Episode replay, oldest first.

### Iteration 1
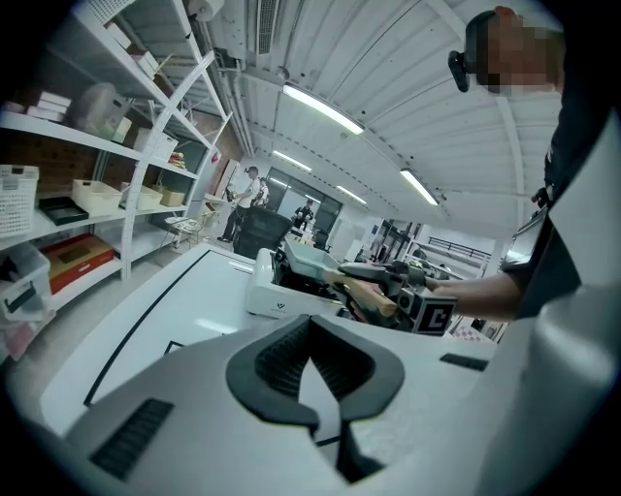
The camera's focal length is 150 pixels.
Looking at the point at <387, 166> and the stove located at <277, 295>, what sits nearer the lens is the stove located at <277, 295>.

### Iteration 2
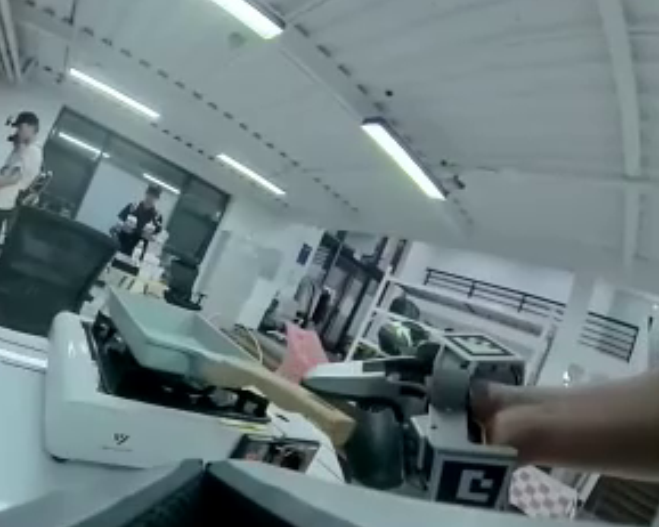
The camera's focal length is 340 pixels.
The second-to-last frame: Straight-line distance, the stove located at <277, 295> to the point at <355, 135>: 3.0 m.
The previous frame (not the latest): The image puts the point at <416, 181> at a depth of 2.0 m.
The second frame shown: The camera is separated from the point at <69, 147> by 3.5 m.
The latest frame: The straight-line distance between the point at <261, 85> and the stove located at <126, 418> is 3.5 m.
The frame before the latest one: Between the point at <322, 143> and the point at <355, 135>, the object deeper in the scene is the point at <322, 143>.
